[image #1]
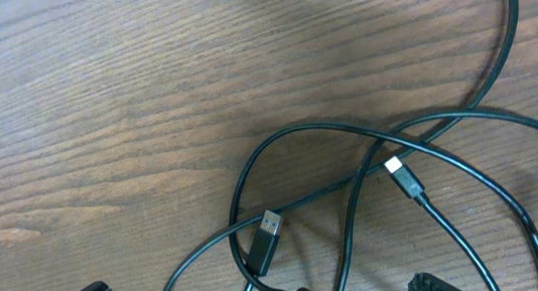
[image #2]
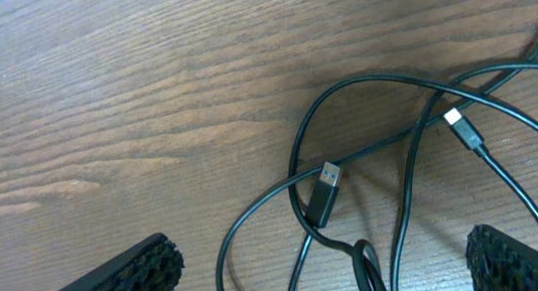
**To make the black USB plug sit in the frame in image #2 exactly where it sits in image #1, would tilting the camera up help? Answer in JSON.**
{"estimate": "yes"}

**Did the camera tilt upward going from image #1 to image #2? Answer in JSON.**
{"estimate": "no"}

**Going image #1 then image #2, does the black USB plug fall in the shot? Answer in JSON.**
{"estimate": "no"}

